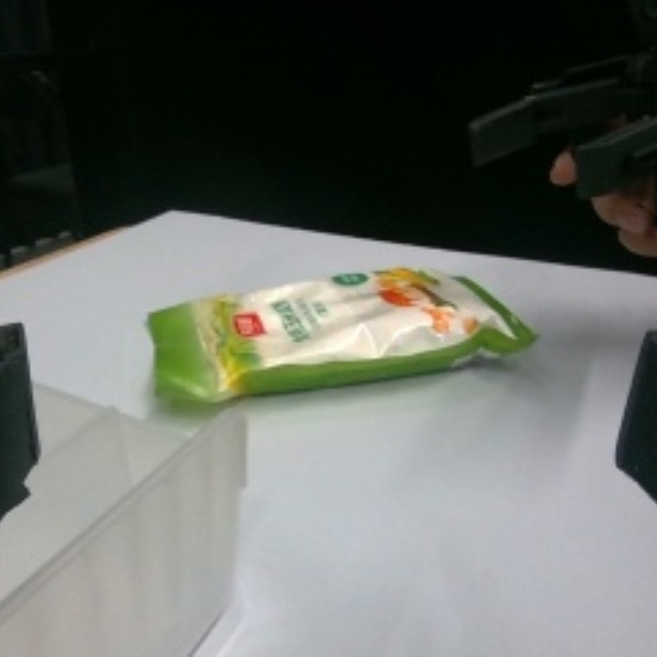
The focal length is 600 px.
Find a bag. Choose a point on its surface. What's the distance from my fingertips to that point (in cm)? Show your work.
Where the fingertips would meet: pixel (321, 368), depth ≈ 11.4 cm
Bag: pixel (335, 329), depth ≈ 35.3 cm
Ahead = object depth − fingertip depth = 35.3 − 11.4 = 23.9 cm
Right of the fingertips ≈ 2.8 cm
Down from the fingertips ≈ -0.7 cm
Total distance = √(ahead² + right² + down²) = √(23.9² + 2.8² + (-0.7)²) = 24.1 cm
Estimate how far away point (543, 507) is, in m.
0.258
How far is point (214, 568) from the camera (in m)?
0.190
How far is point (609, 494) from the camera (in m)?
0.265
